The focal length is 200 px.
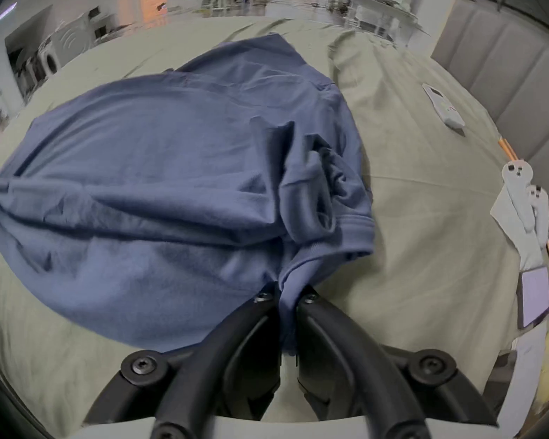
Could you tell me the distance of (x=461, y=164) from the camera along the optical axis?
17.2 cm

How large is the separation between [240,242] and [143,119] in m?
0.177

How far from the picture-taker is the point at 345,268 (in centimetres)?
11.9

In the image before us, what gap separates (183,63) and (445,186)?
40.3 cm

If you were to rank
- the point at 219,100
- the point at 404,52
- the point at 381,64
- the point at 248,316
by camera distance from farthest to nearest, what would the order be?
the point at 404,52 → the point at 381,64 → the point at 219,100 → the point at 248,316

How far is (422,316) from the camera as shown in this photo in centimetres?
10.4

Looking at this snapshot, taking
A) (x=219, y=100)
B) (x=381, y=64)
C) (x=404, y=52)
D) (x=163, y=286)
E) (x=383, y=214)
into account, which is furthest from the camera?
(x=404, y=52)

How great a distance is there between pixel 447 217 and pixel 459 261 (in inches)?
1.71

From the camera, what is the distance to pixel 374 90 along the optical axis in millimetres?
218

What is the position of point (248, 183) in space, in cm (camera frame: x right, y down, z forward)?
(-1.7, -2.4, 12.8)

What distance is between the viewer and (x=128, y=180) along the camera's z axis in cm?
13.7

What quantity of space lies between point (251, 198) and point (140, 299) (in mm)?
96

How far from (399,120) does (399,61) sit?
1.100 feet

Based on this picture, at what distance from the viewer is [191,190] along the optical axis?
12.3 centimetres

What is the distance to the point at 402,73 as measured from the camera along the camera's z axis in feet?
0.912

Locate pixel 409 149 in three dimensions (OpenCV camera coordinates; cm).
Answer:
(14.5, -7.3, 17.1)

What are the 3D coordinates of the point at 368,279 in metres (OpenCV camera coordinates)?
(0.060, 0.040, 0.116)

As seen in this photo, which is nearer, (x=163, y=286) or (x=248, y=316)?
(x=248, y=316)

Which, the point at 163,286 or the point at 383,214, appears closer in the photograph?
the point at 163,286

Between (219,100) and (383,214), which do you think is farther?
(219,100)

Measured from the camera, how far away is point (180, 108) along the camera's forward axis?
6.86 inches

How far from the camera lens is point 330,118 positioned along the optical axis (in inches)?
6.06

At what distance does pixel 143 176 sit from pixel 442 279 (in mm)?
254
